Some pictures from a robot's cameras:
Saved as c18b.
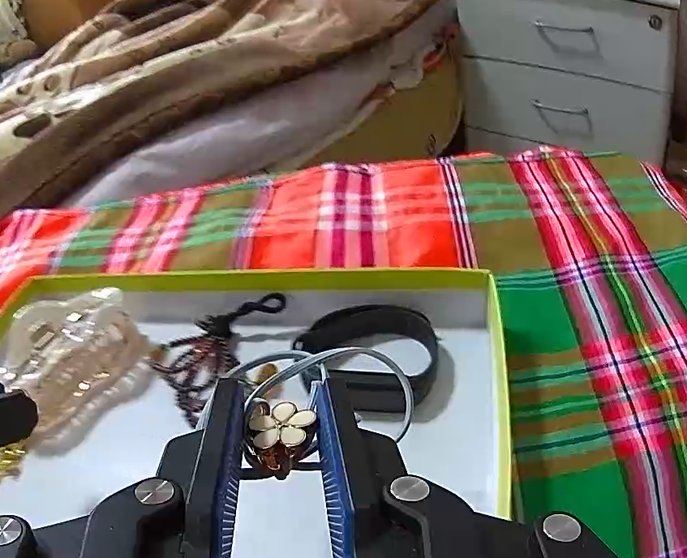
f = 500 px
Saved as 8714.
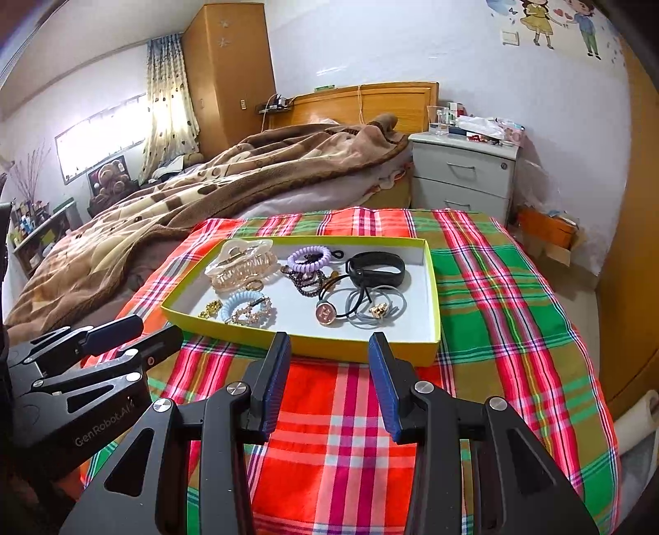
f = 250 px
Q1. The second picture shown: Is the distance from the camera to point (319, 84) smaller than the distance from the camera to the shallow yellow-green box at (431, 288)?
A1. no

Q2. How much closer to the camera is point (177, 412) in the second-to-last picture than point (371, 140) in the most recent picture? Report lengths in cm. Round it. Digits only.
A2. 62

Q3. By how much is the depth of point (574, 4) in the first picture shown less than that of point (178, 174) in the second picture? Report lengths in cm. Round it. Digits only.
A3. 127

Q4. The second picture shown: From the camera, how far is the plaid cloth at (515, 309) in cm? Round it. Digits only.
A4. 21

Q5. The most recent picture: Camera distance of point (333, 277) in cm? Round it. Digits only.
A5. 28

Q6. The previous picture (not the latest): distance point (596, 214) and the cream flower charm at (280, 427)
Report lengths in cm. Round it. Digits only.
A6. 26

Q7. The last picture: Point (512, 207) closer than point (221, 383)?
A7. no

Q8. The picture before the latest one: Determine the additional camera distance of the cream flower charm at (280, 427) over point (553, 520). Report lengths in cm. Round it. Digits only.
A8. 5

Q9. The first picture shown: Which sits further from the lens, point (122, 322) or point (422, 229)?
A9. point (422, 229)

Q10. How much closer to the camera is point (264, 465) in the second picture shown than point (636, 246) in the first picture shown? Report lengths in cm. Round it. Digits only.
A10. 13

